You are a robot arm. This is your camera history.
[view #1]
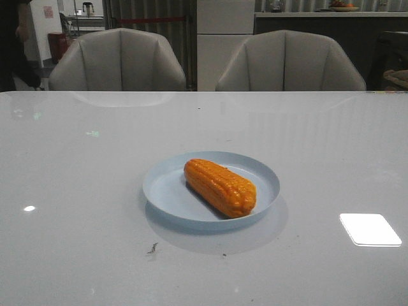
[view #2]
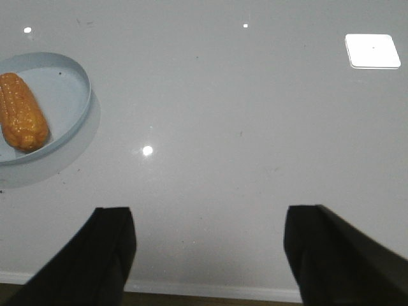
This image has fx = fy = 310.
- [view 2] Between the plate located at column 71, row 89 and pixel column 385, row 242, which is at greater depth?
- the plate located at column 71, row 89
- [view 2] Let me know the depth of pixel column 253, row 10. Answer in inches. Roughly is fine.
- 21 inches
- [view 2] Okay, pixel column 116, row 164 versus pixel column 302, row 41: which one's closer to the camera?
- pixel column 116, row 164
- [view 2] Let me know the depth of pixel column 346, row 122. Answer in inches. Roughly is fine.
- 16 inches
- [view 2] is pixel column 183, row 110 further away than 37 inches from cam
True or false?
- false
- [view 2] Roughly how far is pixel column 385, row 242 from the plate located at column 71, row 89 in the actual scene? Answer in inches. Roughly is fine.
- 17 inches
